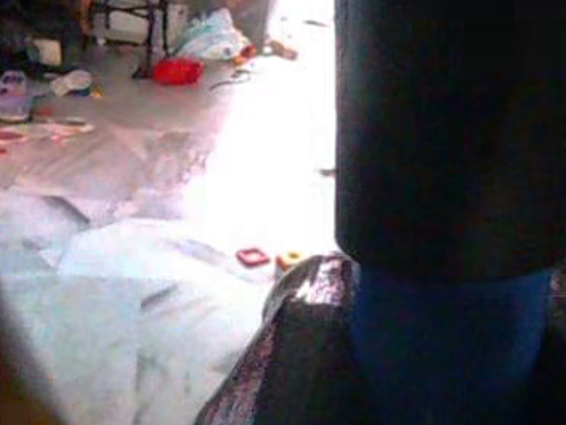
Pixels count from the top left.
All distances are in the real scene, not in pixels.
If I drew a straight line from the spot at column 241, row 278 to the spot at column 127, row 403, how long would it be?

18.6 inches

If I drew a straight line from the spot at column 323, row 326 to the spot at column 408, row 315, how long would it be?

0.6 inches

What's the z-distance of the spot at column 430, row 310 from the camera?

2.3 inches

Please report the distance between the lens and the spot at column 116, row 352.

52.2 inches

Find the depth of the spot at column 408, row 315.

2.4 inches

